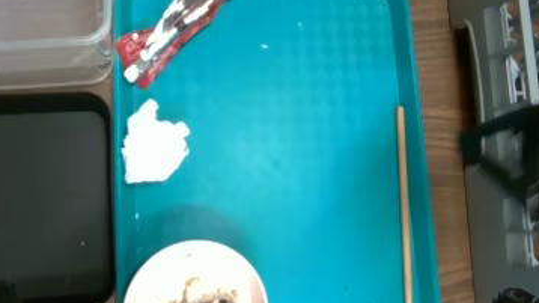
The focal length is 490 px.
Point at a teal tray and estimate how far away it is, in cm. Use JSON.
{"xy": [285, 86], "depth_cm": 49.7}
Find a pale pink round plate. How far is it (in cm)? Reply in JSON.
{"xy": [202, 260], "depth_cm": 43.4}
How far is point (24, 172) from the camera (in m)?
0.444
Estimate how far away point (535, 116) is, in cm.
27.9
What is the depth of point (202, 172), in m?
0.471
